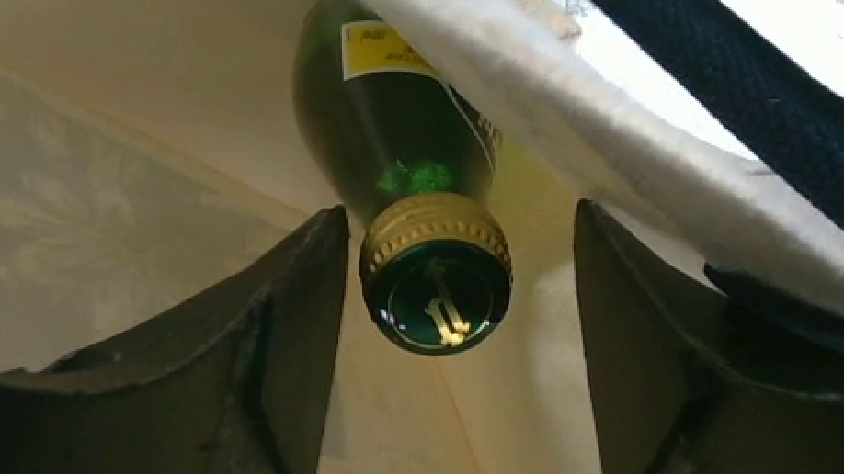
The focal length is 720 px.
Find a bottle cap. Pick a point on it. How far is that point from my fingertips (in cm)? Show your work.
Where the fingertips would meet: at (458, 221), depth ≈ 14.9 cm
Bottle cap: at (433, 258), depth ≈ 12.8 cm
Forward = object depth - fingertip depth = 12.8 - 14.9 = -2.1 cm
Right of the fingertips ≈ -0.4 cm
Down from the fingertips ≈ 0.4 cm
Straight-line distance = √(forward² + right² + down²) = √((-2.1)² + (-0.4)² + 0.4²) = 2.2 cm
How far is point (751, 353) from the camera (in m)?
0.074
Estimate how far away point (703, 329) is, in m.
0.082
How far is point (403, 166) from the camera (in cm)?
16.2
